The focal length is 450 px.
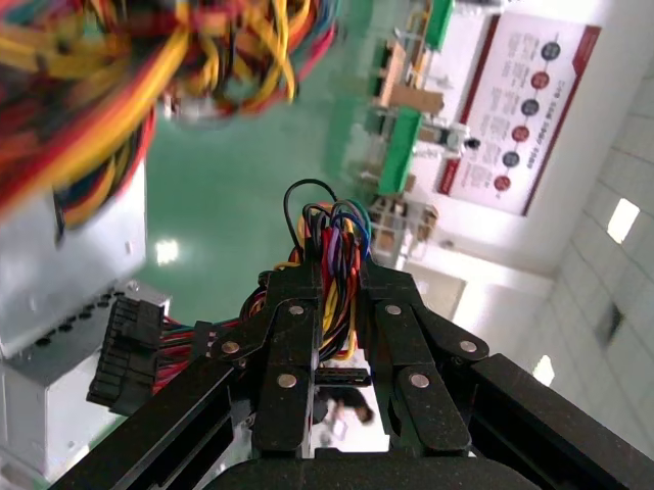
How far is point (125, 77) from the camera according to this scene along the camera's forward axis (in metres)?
0.12

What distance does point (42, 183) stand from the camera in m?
0.11

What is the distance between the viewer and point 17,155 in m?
0.10

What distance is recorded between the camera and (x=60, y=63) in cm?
12.6

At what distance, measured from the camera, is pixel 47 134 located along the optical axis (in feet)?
0.36

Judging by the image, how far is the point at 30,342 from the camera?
174 mm

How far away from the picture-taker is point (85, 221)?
0.18 meters

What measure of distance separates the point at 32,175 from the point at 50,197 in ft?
0.22

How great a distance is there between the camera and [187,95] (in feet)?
0.46

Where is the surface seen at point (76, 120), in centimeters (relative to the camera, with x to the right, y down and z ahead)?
(-6.5, -3.2, 11.2)

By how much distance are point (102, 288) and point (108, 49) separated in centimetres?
12.3

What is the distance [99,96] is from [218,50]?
0.145ft

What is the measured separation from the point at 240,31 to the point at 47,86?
0.06 metres

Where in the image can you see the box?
(44,307)

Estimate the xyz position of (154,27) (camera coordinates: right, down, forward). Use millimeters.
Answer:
(-52, -66, 133)
